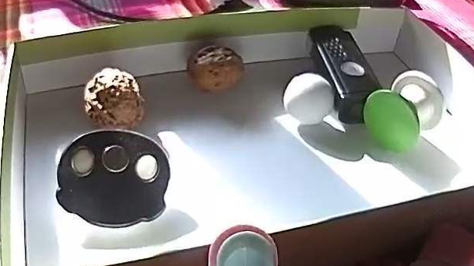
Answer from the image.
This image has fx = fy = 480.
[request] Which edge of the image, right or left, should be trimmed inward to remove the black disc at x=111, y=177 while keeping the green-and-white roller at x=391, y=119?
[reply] Left
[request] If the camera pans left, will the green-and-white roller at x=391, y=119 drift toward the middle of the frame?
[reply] No
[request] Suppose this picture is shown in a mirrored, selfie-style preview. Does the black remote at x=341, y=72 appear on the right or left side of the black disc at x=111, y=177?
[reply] Left
